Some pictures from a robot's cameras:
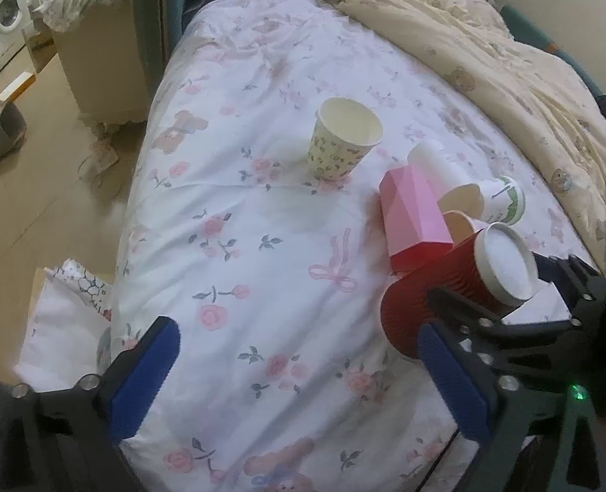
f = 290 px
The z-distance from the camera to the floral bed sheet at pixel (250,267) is 24 centimeters.
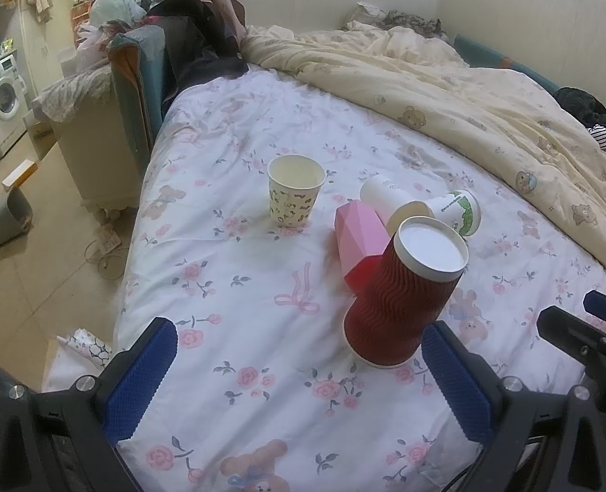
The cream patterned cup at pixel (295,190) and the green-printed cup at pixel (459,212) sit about 22 centimeters from each other.
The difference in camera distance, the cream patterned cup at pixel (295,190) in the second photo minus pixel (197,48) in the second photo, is -49 centimeters.
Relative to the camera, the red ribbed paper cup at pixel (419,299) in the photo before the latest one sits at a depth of 21 centimeters.
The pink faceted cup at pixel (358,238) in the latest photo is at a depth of 30 centimeters.
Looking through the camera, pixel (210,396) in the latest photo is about 21 centimeters away.
